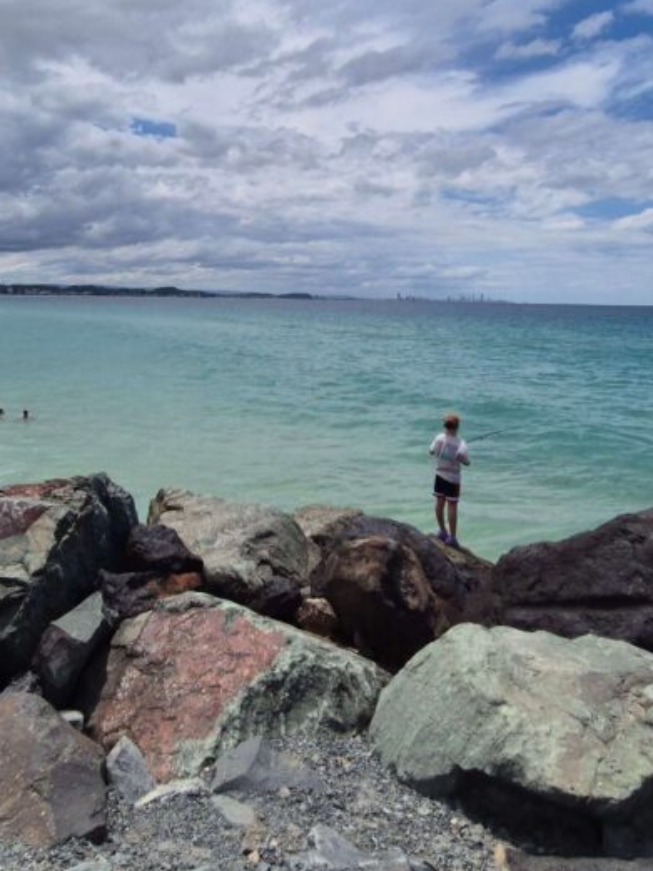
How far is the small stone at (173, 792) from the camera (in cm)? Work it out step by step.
Edges: (132, 804), (205, 787)
Real size: about 41.3 cm
Apparent size = sqrt((205 - 132)^2 + (804 - 787)^2) = 75 px
Focal length: about 820 px
Depth = focal length * real size / apparent size = 820 * 41.3 / 75 = 451.5 cm
